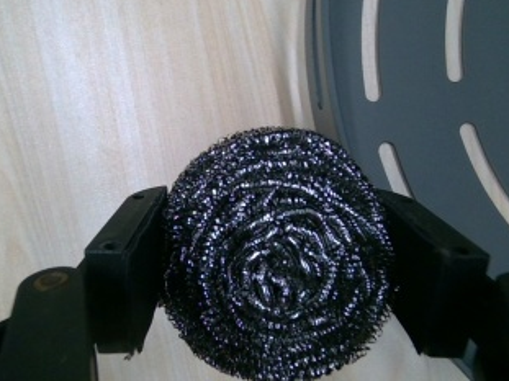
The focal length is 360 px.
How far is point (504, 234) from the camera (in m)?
0.175
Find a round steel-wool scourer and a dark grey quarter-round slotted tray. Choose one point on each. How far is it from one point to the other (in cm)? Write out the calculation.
Round steel-wool scourer: at (277, 296), depth ~ 6.7 cm
Dark grey quarter-round slotted tray: at (508, 85), depth ~ 17.1 cm
Offset in the image plane ~ 14.3 cm
Depth offset = 17.1 - 6.7 = 10.4 cm
Total distance = sqrt(offset in the image plane**2 + depth offset**2) = sqrt(14.3**2 + 10.4**2) = 17.7 cm
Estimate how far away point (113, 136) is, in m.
0.179
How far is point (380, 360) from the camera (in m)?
0.181
